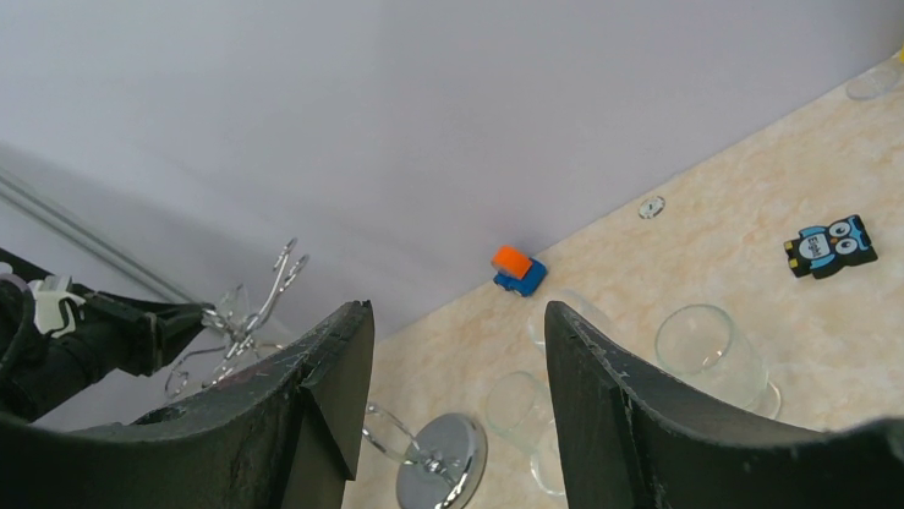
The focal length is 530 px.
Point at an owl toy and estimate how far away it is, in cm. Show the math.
Pixel: (829, 247)
Edges: (822, 226), (836, 271)
Size in the image = √((836 - 822)² + (271 - 226)²) = 47 px
Real size ≈ 4.8 cm
Depth = focal length · real size / size in the image = 530 · 4.8 / 47 = 54.1 cm
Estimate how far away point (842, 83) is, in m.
0.655
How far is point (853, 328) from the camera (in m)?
0.461
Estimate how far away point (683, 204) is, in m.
0.714
